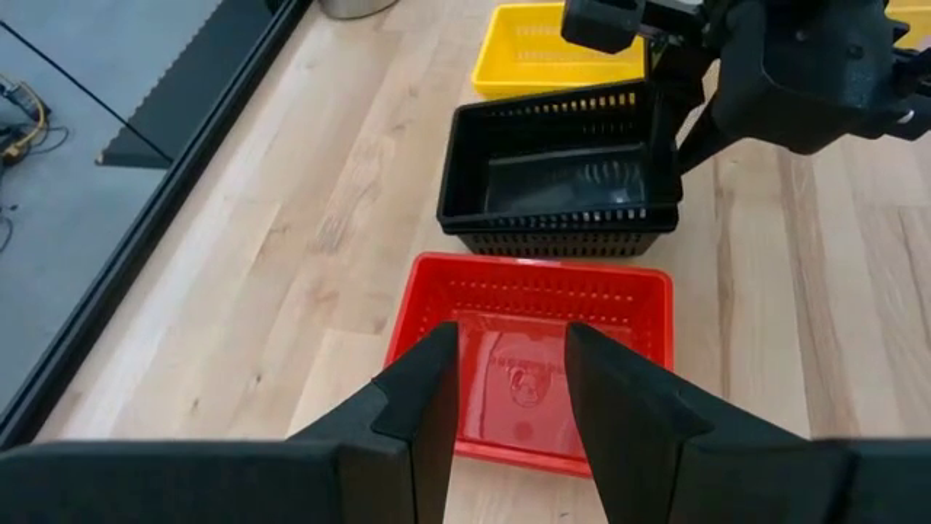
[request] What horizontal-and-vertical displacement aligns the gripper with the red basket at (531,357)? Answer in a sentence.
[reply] To point right at the red basket at (531,357), I need to shift 3.1cm to the right and 10.9cm down.
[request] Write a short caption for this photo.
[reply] Robot grippers and colorful plastic baskets
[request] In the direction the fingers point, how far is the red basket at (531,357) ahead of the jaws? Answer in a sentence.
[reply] Along the tool axis, the red basket at (531,357) sits beyond the tool tip by 17.9cm.
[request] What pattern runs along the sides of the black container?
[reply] Its sides have rows of small cut-out slots.
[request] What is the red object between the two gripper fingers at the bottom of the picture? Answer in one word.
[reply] Basket
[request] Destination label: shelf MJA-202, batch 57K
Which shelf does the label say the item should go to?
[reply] The item should go to shelf MJA-202.
